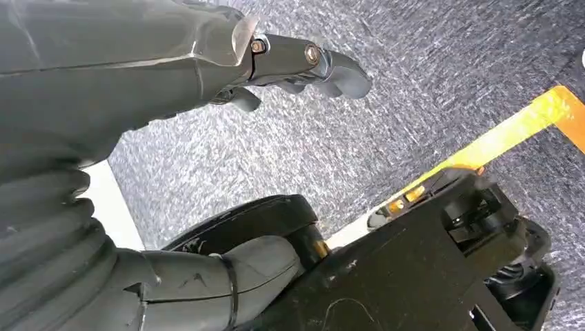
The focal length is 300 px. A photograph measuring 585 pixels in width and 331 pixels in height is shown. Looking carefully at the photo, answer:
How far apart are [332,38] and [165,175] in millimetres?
594

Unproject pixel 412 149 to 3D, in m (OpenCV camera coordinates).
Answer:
(0.207, -0.031, 0.511)

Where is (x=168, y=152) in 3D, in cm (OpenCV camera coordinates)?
(-35.0, -4.2, 85.4)

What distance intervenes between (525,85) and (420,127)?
15.0 centimetres

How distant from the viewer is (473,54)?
1.504ft

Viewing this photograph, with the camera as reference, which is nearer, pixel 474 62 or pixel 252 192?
pixel 474 62

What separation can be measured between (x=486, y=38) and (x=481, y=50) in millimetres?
19

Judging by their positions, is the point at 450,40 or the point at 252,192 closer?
the point at 450,40

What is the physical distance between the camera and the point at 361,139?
1.846 ft

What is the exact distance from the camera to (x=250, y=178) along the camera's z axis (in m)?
0.697

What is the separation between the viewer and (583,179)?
0.388m

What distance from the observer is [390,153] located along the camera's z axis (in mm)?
532

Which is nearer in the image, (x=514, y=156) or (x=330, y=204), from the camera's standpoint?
(x=514, y=156)

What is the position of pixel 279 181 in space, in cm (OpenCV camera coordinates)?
(-2.6, 3.1, 66.3)

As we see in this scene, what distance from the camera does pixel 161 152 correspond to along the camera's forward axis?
34.48 inches

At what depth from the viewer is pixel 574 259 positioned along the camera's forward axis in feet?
1.290

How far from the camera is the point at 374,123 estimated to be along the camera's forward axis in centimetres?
54.9

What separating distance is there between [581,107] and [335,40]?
398 millimetres

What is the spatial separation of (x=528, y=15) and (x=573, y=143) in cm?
18.9

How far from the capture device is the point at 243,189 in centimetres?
70.5

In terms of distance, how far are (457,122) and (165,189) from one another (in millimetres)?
758
